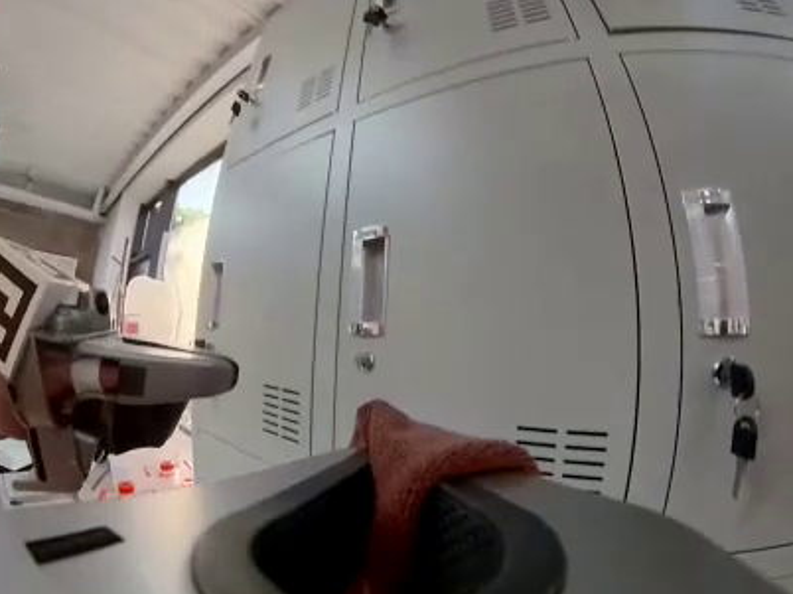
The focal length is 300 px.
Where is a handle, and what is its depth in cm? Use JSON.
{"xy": [369, 261], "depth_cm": 29.1}
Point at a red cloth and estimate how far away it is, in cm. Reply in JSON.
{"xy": [413, 456], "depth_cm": 8.5}
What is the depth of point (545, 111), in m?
0.22
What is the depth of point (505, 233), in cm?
22.9
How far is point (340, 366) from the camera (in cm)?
29.3
